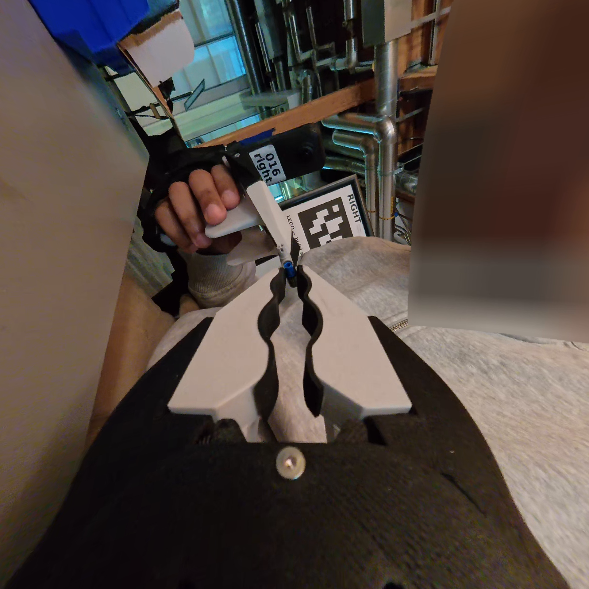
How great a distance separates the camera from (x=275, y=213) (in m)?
0.172

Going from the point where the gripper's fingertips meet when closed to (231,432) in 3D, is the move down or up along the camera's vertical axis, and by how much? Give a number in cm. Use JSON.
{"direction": "down", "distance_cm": 4.7}

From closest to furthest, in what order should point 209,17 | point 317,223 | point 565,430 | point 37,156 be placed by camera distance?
point 37,156 < point 565,430 < point 317,223 < point 209,17

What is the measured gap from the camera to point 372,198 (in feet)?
9.039

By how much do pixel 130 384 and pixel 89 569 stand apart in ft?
0.390

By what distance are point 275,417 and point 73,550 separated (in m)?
0.127

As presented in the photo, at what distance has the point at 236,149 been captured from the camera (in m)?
0.200

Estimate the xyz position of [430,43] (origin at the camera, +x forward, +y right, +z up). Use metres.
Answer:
(2.304, 1.271, 2.344)

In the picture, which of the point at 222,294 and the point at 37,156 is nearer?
the point at 37,156

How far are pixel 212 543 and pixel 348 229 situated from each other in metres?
0.811

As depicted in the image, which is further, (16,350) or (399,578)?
(16,350)

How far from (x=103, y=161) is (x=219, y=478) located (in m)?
0.278

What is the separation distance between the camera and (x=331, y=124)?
108.30 inches

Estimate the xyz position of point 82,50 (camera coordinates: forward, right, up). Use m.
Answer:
(0.299, -0.257, 0.295)

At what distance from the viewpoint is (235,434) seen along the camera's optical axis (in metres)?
0.058

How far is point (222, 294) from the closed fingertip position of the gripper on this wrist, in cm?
18.5

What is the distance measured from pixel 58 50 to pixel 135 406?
0.385 m

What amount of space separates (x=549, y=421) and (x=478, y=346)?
0.197 feet

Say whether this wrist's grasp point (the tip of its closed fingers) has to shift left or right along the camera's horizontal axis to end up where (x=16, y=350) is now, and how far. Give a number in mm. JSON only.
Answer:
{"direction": "left", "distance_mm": 82}

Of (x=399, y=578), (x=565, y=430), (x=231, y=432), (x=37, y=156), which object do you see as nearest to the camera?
(x=399, y=578)

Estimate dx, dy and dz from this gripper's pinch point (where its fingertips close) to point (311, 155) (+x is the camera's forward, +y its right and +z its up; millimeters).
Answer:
(107, 18, 132)

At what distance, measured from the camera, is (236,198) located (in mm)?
198

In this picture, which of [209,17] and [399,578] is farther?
[209,17]

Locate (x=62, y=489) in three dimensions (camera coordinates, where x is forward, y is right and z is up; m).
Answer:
(0.067, -0.063, -0.053)

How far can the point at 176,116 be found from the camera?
15.126 feet

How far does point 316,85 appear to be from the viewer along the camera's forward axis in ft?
10.476

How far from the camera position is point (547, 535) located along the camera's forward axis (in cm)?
12.3
